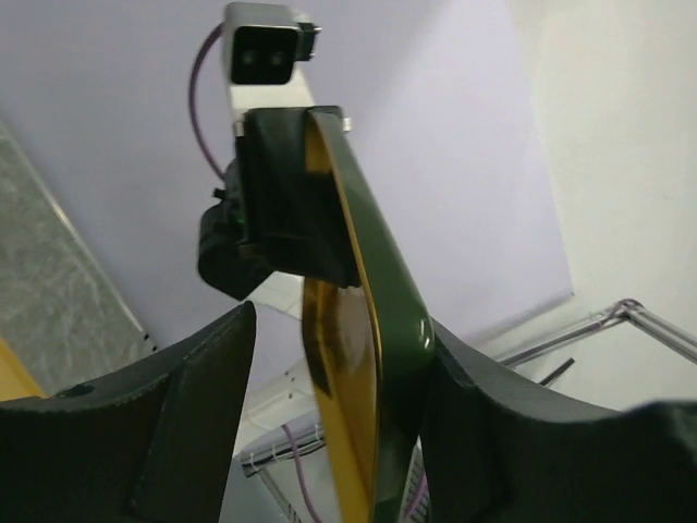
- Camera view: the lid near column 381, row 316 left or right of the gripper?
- right
